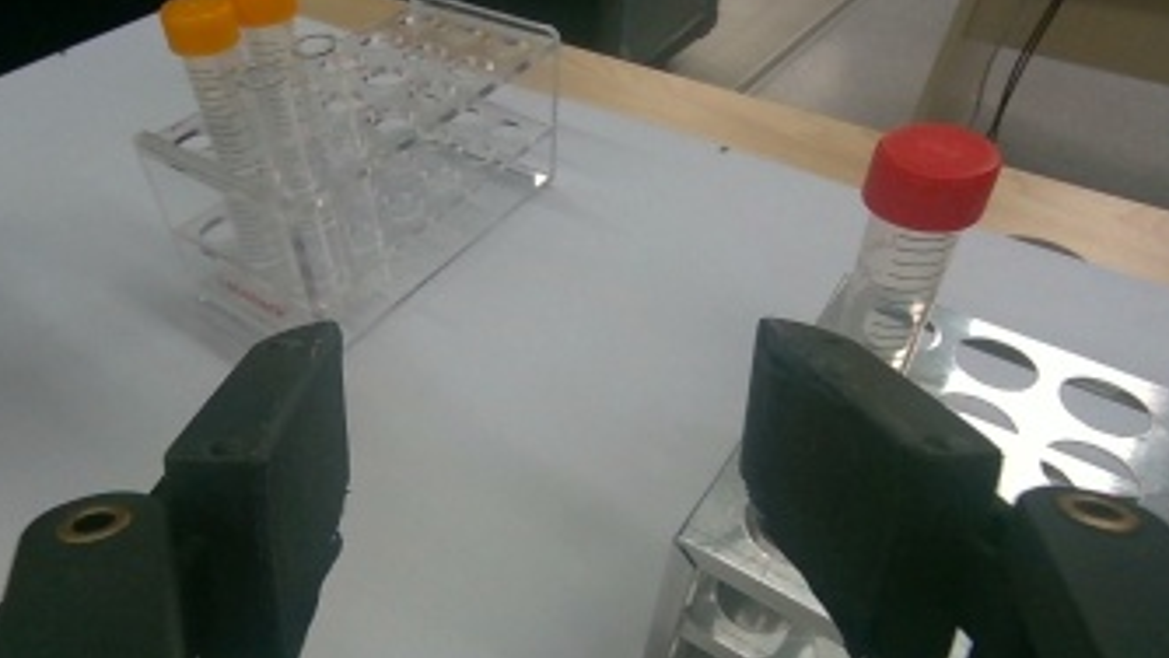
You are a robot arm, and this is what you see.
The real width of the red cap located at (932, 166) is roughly 20 mm.
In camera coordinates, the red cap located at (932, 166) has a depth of 133 mm.
